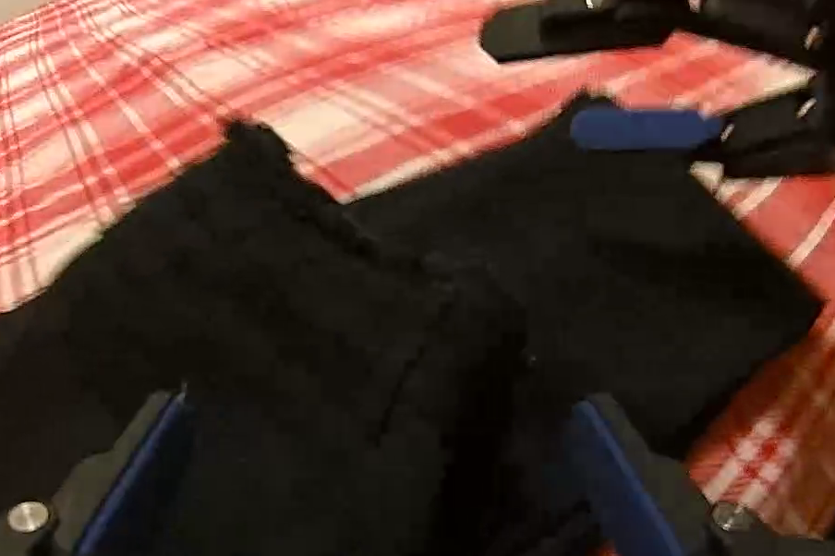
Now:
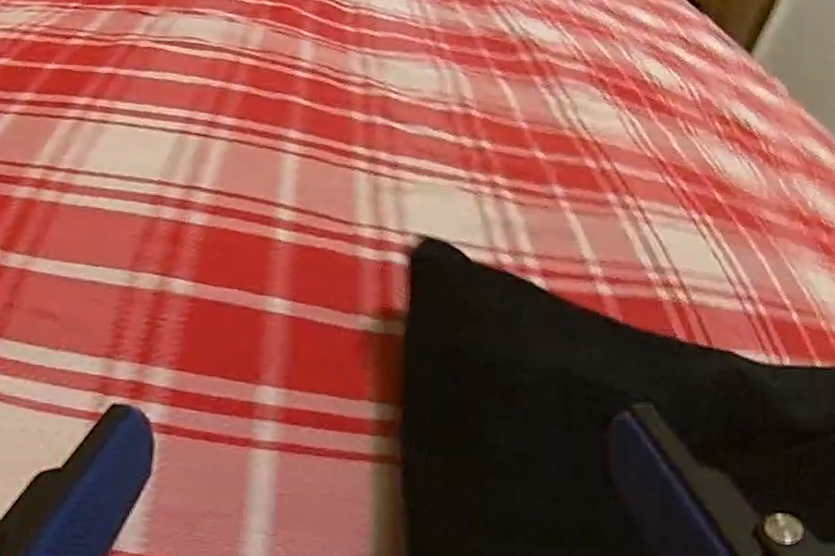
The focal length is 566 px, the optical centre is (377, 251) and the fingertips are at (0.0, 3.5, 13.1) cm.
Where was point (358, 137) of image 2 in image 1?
[2, 239]
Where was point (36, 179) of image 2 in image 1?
out of view
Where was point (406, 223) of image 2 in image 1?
[39, 281]
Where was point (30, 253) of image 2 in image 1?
out of view
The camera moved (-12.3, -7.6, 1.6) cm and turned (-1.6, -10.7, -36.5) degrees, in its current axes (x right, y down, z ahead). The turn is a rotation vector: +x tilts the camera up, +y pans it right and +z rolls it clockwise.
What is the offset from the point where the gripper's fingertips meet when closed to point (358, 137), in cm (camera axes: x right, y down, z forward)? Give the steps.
Match in image 1: (2, 239)
Lens distortion: too large to triangulate
Estimated depth ≈ 33.3 cm
Right of the camera = (x - centre x) × depth / focal length = (358 - 377) × 33.3 / 566 = -1.1 cm
Down from the camera = (y - centre y) × depth / focal length = (137 - 251) × 33.3 / 566 = -6.7 cm
Offset = (right, down, depth) - fingertips = (-1.1, -6.7, 33.3) - (0.0, 3.5, 13.1) = (-1.1, -10.2, 20.2) cm
Between the fingers? no
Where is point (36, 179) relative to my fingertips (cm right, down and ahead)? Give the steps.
Match in image 1: out of view, so can't triangulate
Estimated depth ≈ 23.4 cm
Right of the camera ≈ -16.3 cm
Down from the camera ≈ -3.4 cm
Offset = (right, down, depth) - fingertips = (-16.3, -3.4, 23.4) - (0.0, 3.5, 13.1) = (-16.3, -6.9, 10.3) cm
Between the fingers? no
